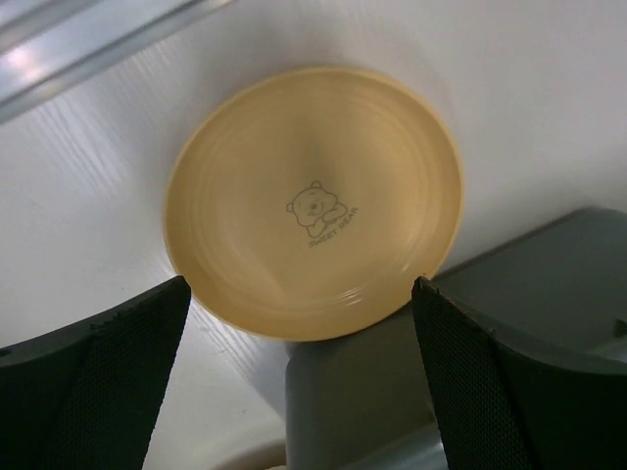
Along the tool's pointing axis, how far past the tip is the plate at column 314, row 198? Approximately 4.2 inches.
